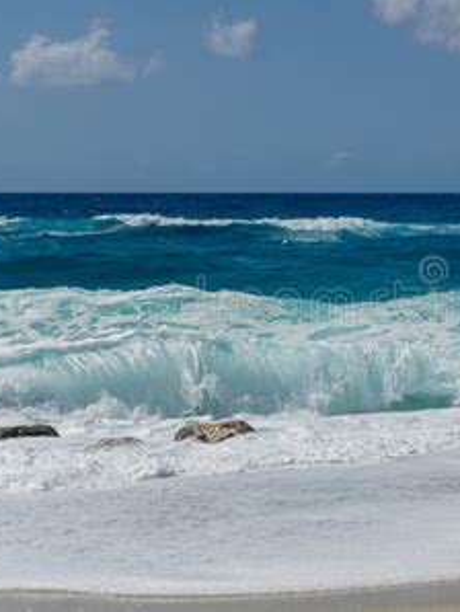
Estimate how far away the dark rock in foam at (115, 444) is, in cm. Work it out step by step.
Edges: (88, 446), (142, 440)
True size ≈ 37.6 cm
Apparent size = sqrt((142 - 88)^2 + (446 - 440)^2) = 54 px
Focal length ≈ 1220 px
Depth = focal length * true size / apparent size = 1220 * 37.6 / 54 = 849.5 cm
